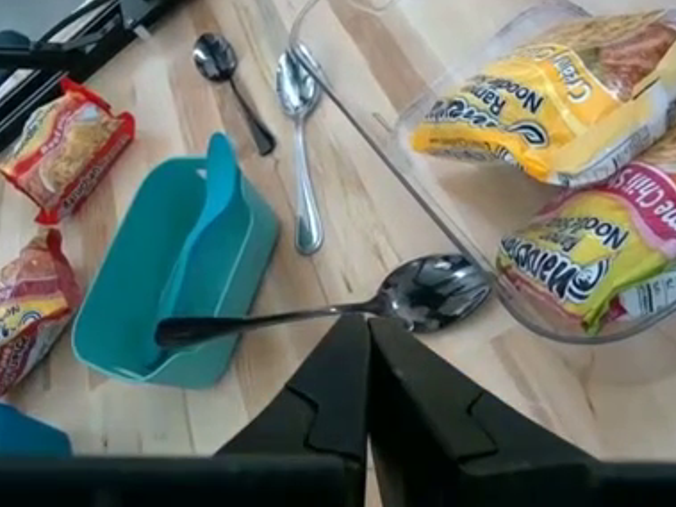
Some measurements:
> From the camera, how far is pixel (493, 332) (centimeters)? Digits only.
30.9
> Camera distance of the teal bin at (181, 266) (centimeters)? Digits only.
41.9
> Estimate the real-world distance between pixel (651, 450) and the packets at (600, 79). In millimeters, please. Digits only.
159
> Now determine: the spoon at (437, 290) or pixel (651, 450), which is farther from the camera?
spoon at (437, 290)
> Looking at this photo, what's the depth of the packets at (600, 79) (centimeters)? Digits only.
24.3
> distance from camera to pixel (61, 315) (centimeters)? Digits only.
44.6
